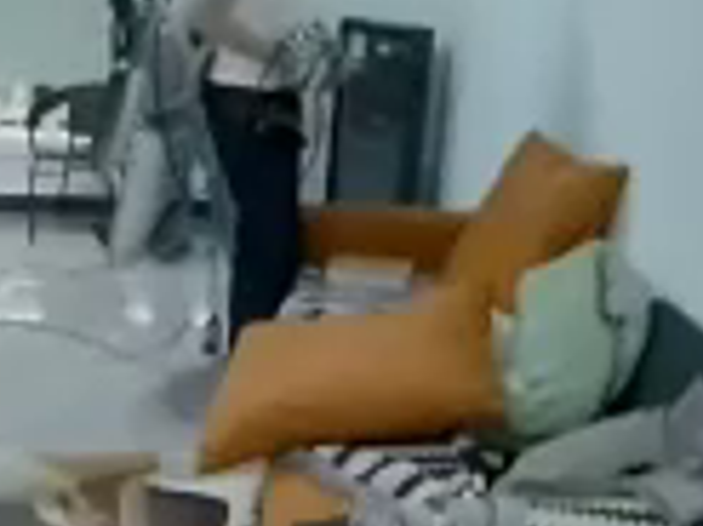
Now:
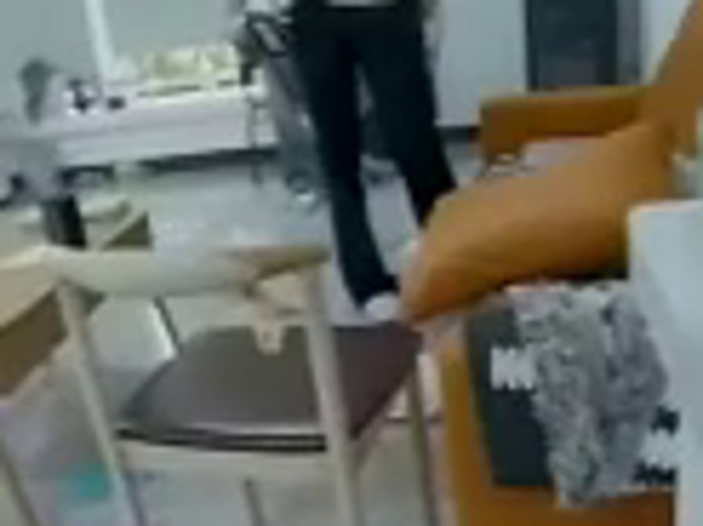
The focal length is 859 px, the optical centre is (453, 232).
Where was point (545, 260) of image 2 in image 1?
[362, 424]
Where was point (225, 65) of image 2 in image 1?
[11, 103]
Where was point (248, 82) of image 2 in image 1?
[45, 130]
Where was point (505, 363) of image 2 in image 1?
out of view
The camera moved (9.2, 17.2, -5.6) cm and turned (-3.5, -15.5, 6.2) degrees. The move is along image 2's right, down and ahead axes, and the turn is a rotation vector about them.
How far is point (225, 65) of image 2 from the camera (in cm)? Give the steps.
In image 1: (11, 103)
Lens distortion: too large to triangulate
Estimated depth ≈ 449.8 cm
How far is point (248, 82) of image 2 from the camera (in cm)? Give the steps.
In image 1: (45, 130)
Lens distortion: too large to triangulate
Estimated depth ≈ 437.9 cm
